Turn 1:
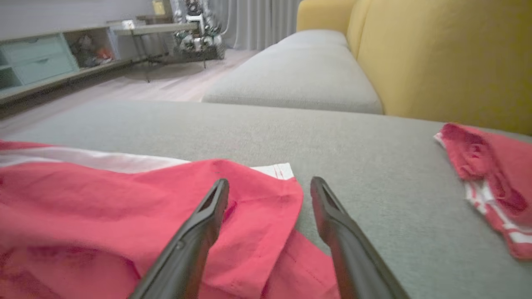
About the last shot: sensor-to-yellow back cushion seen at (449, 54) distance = 40.7 centimeters
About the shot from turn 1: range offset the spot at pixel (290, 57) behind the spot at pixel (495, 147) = 71.1 centimeters
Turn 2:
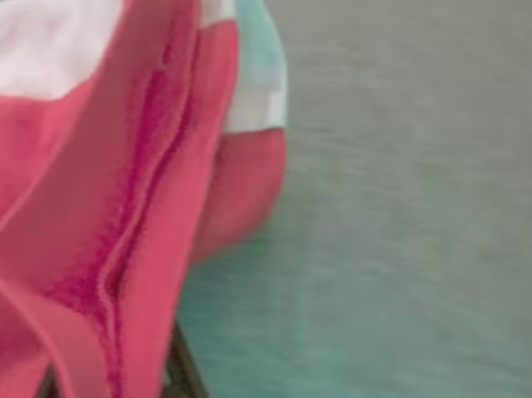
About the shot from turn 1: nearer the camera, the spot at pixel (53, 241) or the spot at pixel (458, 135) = the spot at pixel (53, 241)
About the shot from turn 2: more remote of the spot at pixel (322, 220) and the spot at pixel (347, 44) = the spot at pixel (347, 44)
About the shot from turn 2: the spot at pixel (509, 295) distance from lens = 14.0 centimeters
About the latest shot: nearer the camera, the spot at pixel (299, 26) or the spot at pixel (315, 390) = the spot at pixel (315, 390)
